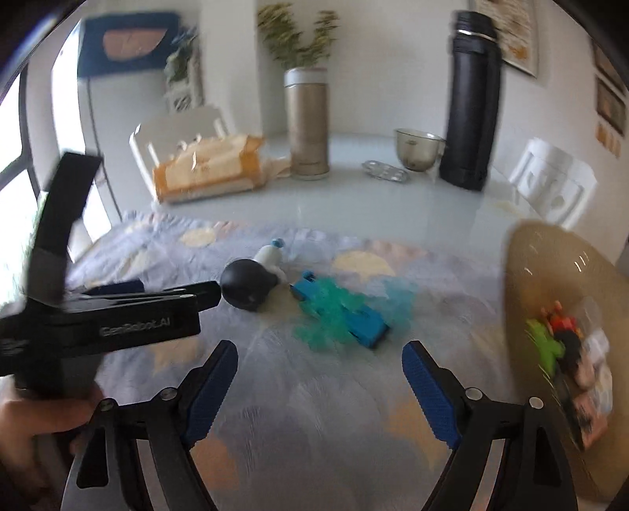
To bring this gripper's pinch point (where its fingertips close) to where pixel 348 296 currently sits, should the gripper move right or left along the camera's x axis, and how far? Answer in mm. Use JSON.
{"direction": "right", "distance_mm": 22}

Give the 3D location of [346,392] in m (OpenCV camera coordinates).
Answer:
(0.018, 0.069, 0.136)

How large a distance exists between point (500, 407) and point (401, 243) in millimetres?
211

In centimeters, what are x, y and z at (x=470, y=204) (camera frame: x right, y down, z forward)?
(26.0, -12.5, 34.0)

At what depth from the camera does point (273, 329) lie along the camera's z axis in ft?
0.57

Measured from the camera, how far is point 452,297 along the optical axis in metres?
0.19

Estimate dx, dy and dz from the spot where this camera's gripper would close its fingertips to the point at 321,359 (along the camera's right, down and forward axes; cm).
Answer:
(0.2, 1.6, 2.5)

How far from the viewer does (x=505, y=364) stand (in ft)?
0.44

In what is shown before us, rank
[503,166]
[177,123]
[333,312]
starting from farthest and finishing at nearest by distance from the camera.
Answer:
[503,166] > [177,123] > [333,312]

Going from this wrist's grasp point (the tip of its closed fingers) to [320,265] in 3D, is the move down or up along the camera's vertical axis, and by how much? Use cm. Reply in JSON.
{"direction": "up", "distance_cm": 4.9}

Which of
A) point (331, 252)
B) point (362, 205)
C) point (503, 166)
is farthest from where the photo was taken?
point (503, 166)

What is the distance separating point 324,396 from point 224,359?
6.9 centimetres

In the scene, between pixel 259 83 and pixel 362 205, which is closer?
pixel 362 205

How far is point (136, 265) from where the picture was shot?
0.23m

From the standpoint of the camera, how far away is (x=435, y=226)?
0.28 meters

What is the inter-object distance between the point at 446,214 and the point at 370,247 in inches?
6.39

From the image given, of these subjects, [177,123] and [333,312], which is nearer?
[333,312]

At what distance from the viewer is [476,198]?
365 mm

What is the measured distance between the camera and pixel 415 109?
2.160 ft

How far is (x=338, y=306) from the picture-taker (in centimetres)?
17.3

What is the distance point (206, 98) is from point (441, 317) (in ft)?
3.22

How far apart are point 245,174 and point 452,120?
1.304ft

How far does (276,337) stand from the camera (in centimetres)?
16.7

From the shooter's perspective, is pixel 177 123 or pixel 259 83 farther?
pixel 259 83

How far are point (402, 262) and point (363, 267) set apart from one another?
0.04m

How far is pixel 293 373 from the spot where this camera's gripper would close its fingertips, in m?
0.03

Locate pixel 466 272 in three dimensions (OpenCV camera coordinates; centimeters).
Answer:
(15.0, -0.7, 21.2)
